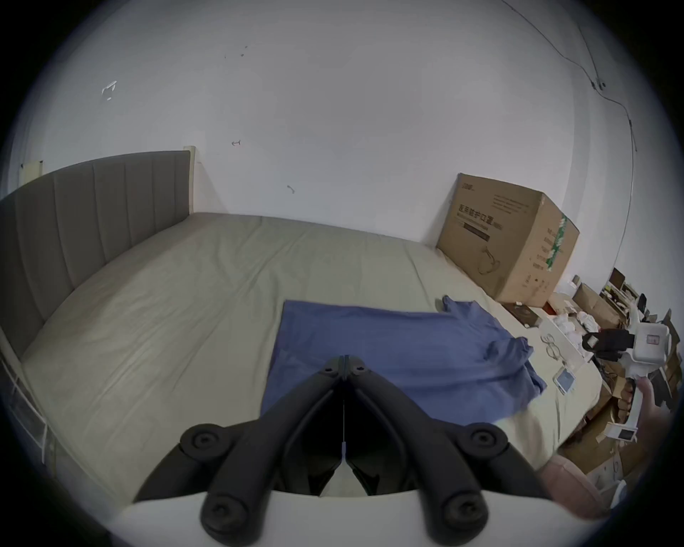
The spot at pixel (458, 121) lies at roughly 0.830m from the camera.
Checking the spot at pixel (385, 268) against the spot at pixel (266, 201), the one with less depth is the spot at pixel (385, 268).
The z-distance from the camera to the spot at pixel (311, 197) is 1.018m.
